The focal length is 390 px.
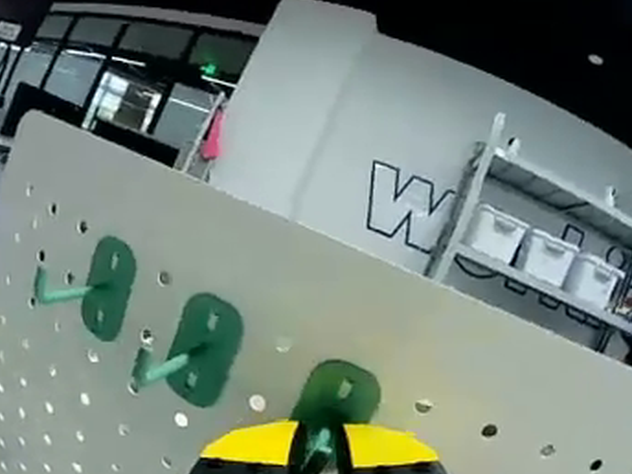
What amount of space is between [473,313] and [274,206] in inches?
96.41

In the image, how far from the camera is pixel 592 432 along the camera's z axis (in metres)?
0.099

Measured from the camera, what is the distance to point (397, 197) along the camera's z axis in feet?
8.545

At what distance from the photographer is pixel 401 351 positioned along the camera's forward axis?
116 millimetres

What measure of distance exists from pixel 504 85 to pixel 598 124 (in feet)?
2.722

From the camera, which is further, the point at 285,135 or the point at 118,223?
the point at 285,135

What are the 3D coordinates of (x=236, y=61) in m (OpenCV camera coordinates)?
(-0.734, -1.624, 3.284)

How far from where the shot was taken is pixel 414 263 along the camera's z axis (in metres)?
2.571

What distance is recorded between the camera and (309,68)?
8.375ft

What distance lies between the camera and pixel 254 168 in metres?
2.558

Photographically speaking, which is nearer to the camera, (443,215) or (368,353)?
(368,353)

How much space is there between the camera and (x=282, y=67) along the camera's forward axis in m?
2.580

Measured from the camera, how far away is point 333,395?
0.390 ft

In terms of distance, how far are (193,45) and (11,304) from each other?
3877 millimetres

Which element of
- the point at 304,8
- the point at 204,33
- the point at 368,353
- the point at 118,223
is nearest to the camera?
the point at 368,353

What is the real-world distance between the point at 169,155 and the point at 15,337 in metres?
2.965

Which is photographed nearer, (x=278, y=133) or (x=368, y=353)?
(x=368, y=353)

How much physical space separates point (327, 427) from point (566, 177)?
292.1 cm

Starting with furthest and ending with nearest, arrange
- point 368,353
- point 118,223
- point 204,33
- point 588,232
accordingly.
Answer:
point 204,33, point 588,232, point 118,223, point 368,353

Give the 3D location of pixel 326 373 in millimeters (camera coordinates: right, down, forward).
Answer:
(3, 44, 121)

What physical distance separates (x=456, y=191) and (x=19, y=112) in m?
2.933

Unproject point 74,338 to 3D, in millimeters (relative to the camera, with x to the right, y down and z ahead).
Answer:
(-111, 47, 149)

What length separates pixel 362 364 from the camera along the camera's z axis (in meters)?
0.119
